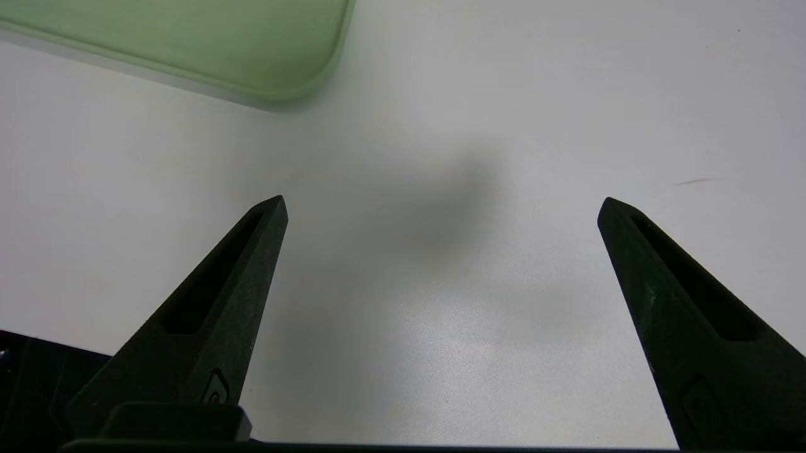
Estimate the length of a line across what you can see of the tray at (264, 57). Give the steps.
Physical size ≈ 14.4 cm
Edge pixels: (53, 54), (340, 54)
Size in the image = 340 - 53 = 287 px
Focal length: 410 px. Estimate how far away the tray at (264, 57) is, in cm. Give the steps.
Distance = focal length · physical size / size in the image = 410 · 14.4 / 287 = 20.6 cm
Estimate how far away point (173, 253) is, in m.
0.21
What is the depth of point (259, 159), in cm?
20.9
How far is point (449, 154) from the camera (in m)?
0.21
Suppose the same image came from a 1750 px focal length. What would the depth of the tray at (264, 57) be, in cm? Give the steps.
Distance = focal length · physical size / size in the image = 1750 · 14.4 / 287 = 87.8 cm
